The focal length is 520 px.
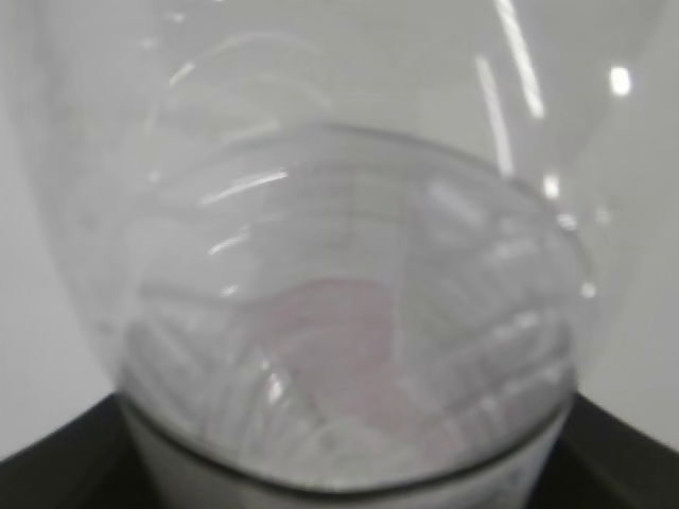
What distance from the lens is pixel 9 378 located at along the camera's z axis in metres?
0.253

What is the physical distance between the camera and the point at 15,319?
270mm

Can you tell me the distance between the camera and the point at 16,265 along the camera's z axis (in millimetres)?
284

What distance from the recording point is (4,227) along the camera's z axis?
0.952 ft

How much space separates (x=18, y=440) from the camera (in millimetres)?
242
